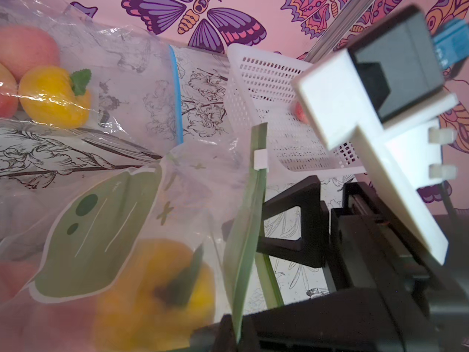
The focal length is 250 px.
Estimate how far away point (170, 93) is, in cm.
46.3
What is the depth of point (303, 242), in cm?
18.8
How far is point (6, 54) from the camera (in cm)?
28.7
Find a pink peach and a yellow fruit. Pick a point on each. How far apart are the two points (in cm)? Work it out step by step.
Pink peach: at (23, 47), depth ≈ 29.4 cm
Yellow fruit: at (53, 105), depth ≈ 28.4 cm
Offset in the image plane ≈ 8.1 cm
Depth offset = 29.4 - 28.4 = 1.0 cm
Straight-line distance = sqrt(offset in the image plane^2 + depth offset^2) = sqrt(8.1^2 + 1.0^2) = 8.2 cm
